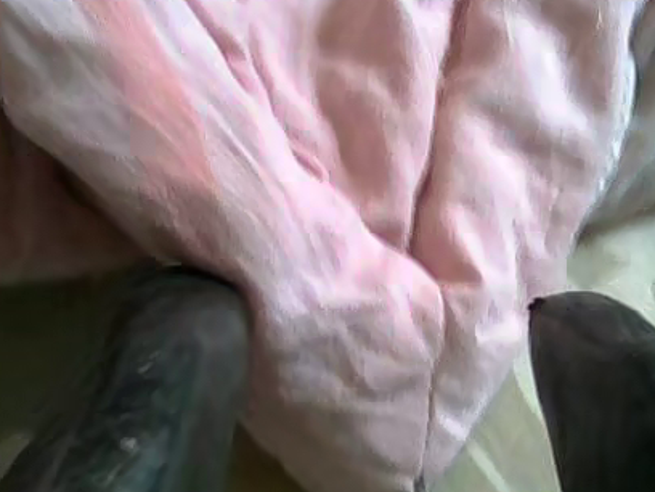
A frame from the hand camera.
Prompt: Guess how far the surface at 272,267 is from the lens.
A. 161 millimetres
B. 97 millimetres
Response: B. 97 millimetres

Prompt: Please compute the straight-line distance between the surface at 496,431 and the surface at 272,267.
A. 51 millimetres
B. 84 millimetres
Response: B. 84 millimetres

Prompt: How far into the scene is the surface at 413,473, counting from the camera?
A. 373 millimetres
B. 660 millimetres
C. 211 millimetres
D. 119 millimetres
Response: D. 119 millimetres

